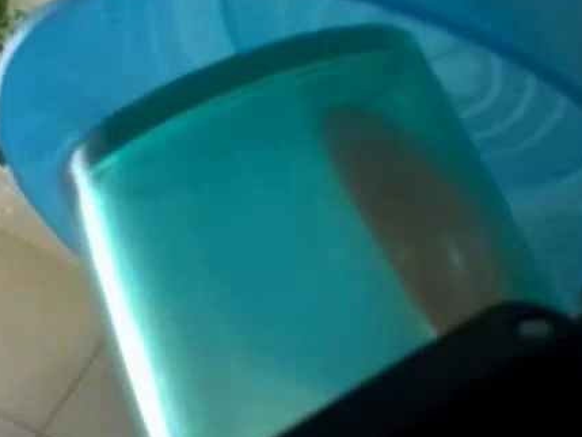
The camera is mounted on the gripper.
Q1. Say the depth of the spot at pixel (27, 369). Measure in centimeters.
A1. It's roughly 62.9 cm from the lens.

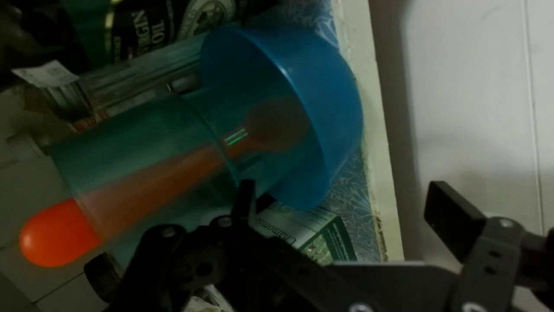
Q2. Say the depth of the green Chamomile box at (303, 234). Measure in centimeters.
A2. It's roughly 25.2 cm from the lens.

